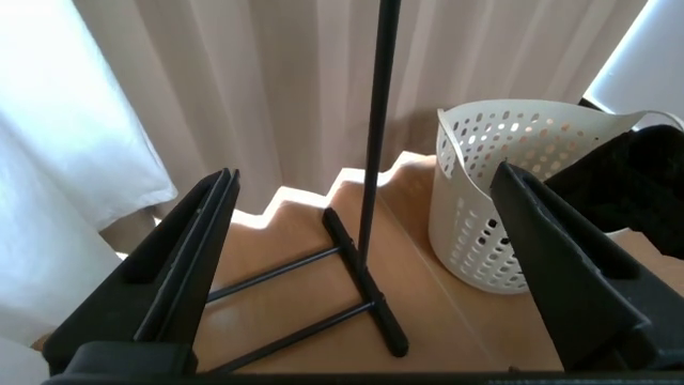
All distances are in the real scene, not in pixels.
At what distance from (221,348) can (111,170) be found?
17.37 inches

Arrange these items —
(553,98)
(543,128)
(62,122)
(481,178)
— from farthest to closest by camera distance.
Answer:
(553,98), (481,178), (543,128), (62,122)

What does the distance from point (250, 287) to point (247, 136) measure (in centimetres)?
36.2

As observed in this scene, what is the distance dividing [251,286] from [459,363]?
496mm

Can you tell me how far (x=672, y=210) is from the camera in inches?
21.47

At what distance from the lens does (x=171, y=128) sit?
27.35 inches

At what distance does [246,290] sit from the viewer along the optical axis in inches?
33.21

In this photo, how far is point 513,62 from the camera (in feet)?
3.227

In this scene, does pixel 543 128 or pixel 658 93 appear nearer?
pixel 543 128

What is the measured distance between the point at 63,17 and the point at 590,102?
4.903 ft

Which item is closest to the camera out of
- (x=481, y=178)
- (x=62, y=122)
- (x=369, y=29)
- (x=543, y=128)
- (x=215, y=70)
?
(x=62, y=122)

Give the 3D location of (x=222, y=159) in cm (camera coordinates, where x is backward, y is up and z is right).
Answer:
(-79.3, 7.0, -26.1)

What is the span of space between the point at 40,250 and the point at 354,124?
718 millimetres

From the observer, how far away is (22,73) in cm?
38.4

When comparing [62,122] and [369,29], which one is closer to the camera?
[62,122]

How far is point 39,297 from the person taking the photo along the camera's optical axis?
41.5 cm

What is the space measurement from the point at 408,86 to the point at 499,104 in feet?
0.719

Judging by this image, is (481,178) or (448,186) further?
(481,178)

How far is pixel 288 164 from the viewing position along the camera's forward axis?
926mm

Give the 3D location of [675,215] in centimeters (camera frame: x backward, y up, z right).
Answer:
(-54.2, -4.0, 52.8)

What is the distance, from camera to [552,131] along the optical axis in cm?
84.9

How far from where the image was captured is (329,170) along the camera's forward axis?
0.962 meters

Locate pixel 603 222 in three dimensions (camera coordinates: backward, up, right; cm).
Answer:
(-59.0, -5.5, 45.0)
